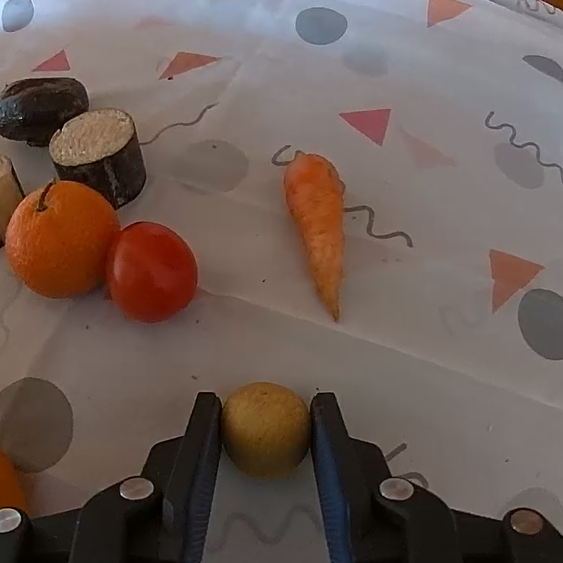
**Question:** Which way does the small yellow-brown round fruit at [265, 438] slide in the picture if it's pulled away from the dark fruit at [40, 109], right or left? Answer in JSON.
**Answer:** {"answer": "right"}

**Question:** Which direction would be a mistaken instruction for sliding from the red tomato at [151, 271] over to the small yellow-brown round fruit at [265, 438] in this image, right or left? Answer in JSON.
**Answer:** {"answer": "left"}

**Question:** If the small yellow-brown round fruit at [265, 438] and the dark fruit at [40, 109] were towed in a line straight toward the camera, would the dark fruit at [40, 109] be in front? Answer in JSON.
**Answer:** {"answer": "no"}

**Question:** If someone behind the camera can't find the carrot at [319, 227], should I say check to the left or right of the red tomato at [151, 271]? Answer in JSON.
**Answer:** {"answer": "right"}

**Question:** If each object's y is its pixel distance from the top edge of the image, which is nearer zero, the carrot at [319, 227] or the dark fruit at [40, 109]? Answer in JSON.
**Answer:** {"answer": "the dark fruit"}

